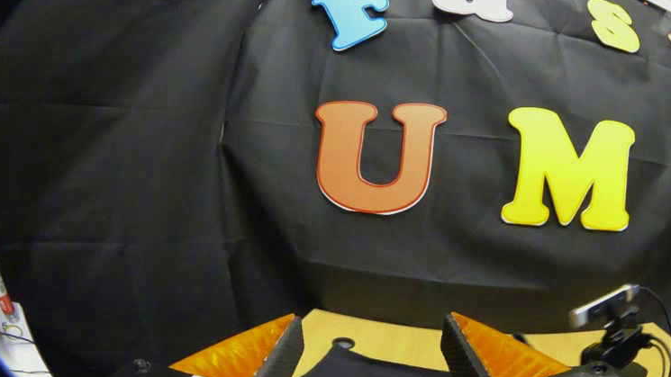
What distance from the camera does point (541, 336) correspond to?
0.495 m

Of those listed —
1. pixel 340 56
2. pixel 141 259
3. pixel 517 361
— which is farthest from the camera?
pixel 340 56

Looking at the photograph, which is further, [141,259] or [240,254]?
[240,254]

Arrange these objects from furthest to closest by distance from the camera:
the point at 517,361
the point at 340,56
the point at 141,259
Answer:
the point at 340,56, the point at 141,259, the point at 517,361

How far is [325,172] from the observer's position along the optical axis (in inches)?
26.53

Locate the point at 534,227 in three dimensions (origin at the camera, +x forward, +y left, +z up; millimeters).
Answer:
(513, -430, -92)

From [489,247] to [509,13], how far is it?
697 millimetres

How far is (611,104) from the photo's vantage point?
433 mm

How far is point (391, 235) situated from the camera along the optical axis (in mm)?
618

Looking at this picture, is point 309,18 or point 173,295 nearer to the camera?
point 173,295

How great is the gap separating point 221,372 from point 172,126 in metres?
0.684

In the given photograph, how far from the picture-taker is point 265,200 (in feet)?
2.312

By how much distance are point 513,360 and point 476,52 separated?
71.4 centimetres

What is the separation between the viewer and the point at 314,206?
0.678 meters

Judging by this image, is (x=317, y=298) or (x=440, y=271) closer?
(x=440, y=271)

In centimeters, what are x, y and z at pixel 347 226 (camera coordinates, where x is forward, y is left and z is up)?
(65.2, -2.6, -9.8)

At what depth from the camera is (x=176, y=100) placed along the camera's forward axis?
0.611 metres

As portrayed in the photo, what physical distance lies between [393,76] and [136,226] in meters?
0.710

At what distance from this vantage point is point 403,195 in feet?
2.018

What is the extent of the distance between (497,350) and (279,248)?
66.8cm

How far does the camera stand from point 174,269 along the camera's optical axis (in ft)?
1.957

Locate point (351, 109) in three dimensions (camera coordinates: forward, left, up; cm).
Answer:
(66.2, -3.4, 21.4)

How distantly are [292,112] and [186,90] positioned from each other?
0.959 ft
